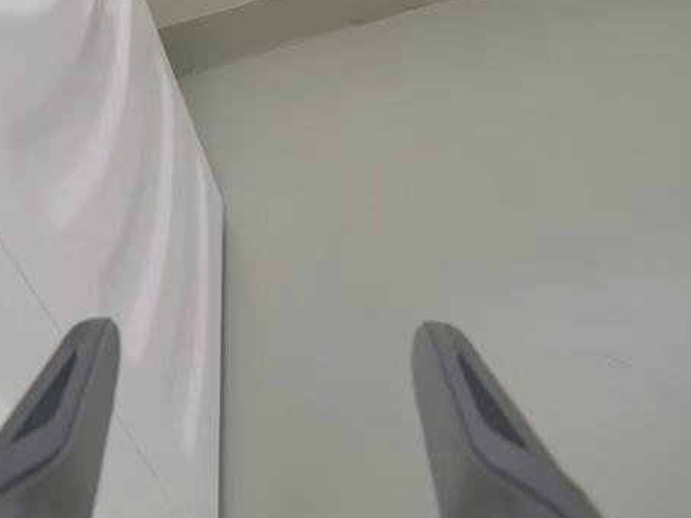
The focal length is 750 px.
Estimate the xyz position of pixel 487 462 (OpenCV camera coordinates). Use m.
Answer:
(0.016, 0.023, 0.087)

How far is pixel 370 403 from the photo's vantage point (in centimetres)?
55.8

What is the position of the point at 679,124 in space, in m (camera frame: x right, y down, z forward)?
(0.300, -0.122, 0.728)

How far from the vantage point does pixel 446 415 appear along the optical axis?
97 mm

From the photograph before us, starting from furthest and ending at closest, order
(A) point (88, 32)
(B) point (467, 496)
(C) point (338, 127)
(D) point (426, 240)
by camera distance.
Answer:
1. (C) point (338, 127)
2. (D) point (426, 240)
3. (A) point (88, 32)
4. (B) point (467, 496)

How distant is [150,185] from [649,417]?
0.365 m

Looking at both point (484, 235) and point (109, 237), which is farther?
point (484, 235)

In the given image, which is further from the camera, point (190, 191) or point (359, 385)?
point (190, 191)

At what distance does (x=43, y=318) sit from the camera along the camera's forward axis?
11.88 inches

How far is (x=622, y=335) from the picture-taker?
0.561 metres

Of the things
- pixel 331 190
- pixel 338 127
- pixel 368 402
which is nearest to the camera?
pixel 368 402

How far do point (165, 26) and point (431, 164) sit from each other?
17.83 inches

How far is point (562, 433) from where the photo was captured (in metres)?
0.510

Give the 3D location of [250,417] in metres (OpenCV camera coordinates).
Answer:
(-0.074, 0.122, 0.568)

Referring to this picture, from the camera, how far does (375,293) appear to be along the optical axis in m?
0.644

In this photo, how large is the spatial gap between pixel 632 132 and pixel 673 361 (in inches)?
10.82

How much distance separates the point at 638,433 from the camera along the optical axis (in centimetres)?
50.1

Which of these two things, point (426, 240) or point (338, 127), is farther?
point (338, 127)

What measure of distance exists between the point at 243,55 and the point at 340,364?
23.16 inches

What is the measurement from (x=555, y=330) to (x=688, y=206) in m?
0.169

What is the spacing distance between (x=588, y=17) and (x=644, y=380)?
1.740 feet

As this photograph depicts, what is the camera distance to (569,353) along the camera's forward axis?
1.835 ft

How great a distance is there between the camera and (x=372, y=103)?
2.878 feet
